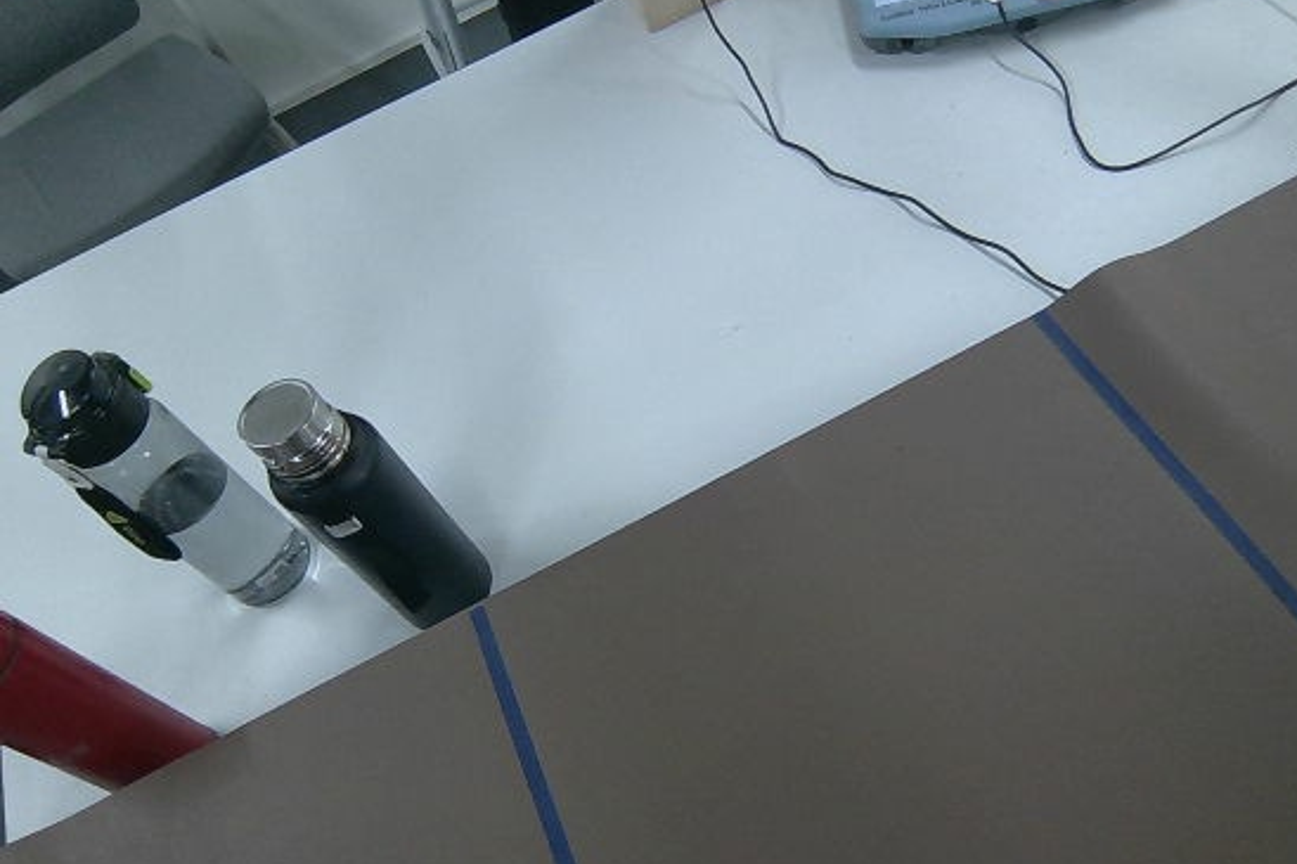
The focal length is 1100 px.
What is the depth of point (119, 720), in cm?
68.0
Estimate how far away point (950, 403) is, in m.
0.683
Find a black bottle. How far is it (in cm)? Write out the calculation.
Pixel: (334, 474)
Endpoints: (325, 541), (403, 462)
Size in the image = sqrt((403 - 325)**2 + (541 - 462)**2) = 111 px
Actual size ~ 6.6 cm
Depth = focal length * actual size / size in the image = 1100 * 6.6 / 111 = 65.4 cm
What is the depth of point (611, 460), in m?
0.843
